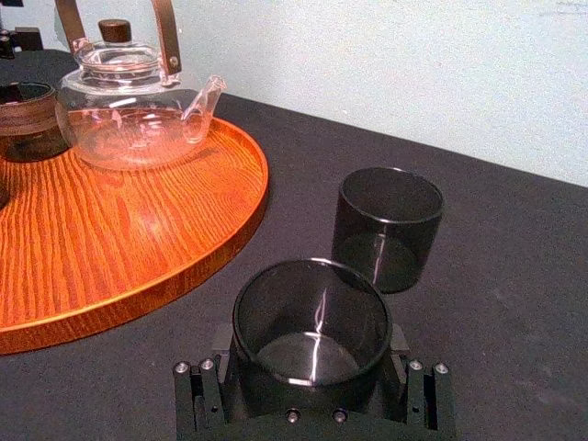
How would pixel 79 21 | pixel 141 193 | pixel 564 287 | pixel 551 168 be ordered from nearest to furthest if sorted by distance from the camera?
1. pixel 564 287
2. pixel 141 193
3. pixel 79 21
4. pixel 551 168

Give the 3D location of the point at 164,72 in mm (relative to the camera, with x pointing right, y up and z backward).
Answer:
(-114, 134, -313)

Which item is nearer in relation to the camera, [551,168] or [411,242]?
[411,242]

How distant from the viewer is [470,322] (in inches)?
8.55

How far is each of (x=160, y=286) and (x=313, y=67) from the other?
362mm

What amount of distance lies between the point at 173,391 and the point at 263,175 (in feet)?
0.648

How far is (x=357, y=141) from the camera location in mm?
423

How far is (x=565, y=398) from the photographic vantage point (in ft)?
0.591

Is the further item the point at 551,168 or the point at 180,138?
the point at 551,168

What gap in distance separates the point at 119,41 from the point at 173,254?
0.207m

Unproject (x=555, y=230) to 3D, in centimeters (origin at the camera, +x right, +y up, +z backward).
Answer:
(21.4, -0.3, -29.6)

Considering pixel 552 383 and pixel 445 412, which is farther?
pixel 552 383

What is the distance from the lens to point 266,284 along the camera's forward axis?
0.586 ft

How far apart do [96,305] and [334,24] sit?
39.2cm

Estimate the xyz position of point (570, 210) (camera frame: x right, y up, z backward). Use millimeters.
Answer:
(244, 14, -319)

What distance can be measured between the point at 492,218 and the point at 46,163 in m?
0.423

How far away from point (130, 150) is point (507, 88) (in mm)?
369

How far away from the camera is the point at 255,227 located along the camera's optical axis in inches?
11.14

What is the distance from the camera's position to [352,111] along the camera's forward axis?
46.6cm

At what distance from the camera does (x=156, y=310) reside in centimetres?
21.9

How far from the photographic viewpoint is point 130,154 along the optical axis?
0.326 m

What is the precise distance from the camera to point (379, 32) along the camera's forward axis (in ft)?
1.309

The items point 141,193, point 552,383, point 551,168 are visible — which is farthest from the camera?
point 551,168
